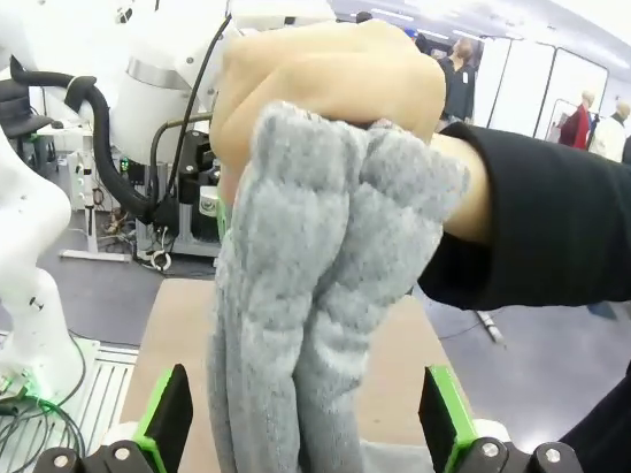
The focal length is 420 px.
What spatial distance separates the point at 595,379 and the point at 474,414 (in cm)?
99.4

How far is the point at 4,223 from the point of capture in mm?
513

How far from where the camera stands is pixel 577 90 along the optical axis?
169.45 inches

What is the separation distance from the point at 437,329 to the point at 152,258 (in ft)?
5.761

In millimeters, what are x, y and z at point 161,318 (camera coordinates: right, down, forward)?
(-299, 155, 760)

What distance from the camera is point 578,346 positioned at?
227.0cm

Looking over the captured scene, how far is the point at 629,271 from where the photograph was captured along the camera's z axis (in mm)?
243

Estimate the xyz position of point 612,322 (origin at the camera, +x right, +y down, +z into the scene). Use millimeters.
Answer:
(2276, 622, 2574)

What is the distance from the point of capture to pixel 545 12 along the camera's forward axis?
12.922ft

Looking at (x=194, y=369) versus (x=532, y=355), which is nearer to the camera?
(x=194, y=369)

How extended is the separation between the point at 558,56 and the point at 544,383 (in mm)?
4383

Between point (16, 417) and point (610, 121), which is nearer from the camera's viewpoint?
point (16, 417)

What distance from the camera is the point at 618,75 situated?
4.424 m

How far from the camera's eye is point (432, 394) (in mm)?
120

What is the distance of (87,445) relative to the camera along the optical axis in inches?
23.93

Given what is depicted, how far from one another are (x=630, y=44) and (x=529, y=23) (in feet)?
4.745

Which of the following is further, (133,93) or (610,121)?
(610,121)

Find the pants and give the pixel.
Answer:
[290, 341]
